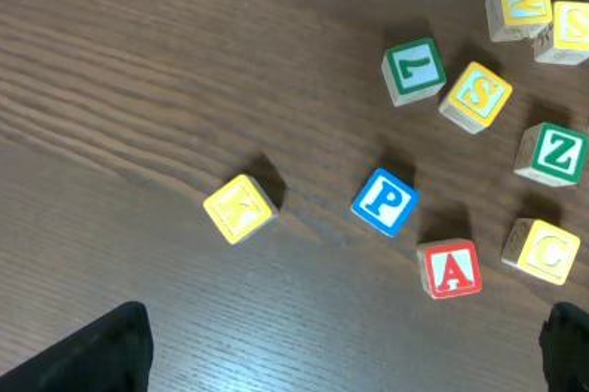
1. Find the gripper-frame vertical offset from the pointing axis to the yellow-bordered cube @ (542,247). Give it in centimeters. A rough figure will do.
down: 10 cm
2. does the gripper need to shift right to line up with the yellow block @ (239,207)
no
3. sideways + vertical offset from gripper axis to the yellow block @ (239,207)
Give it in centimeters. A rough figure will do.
left: 6 cm; down: 7 cm
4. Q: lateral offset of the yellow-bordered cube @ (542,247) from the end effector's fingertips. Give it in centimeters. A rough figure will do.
right: 12 cm
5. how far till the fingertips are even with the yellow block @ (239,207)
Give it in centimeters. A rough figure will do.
approx. 17 cm
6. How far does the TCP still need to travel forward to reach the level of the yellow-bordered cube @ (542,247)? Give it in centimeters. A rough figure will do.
approx. 16 cm
